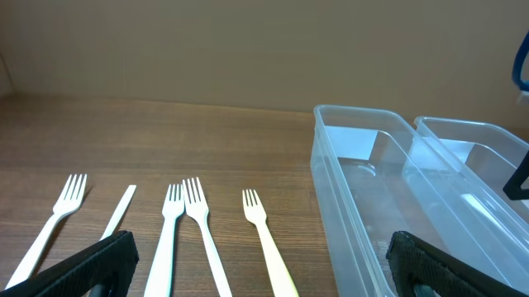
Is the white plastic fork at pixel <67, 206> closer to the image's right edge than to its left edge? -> No
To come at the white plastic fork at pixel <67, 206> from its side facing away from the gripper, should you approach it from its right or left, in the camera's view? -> Left
